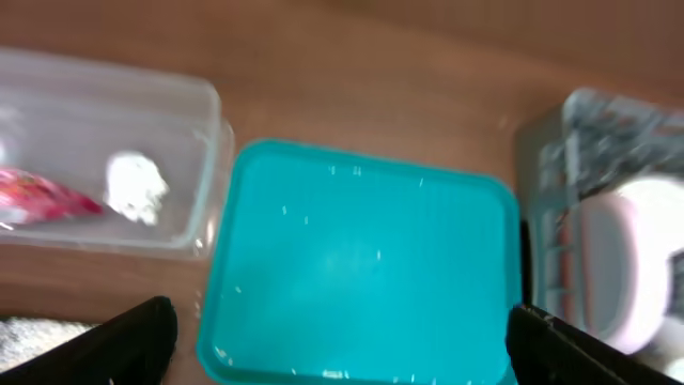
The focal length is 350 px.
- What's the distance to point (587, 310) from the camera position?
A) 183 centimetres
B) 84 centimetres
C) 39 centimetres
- C
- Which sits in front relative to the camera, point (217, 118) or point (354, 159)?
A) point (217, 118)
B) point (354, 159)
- A
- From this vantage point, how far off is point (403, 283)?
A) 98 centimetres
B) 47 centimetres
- B
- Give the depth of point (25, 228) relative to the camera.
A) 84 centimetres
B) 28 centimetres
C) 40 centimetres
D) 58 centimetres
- C
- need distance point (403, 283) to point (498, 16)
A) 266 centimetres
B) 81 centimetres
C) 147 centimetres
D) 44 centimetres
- D
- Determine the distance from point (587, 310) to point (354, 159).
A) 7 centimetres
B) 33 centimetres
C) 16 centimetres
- B
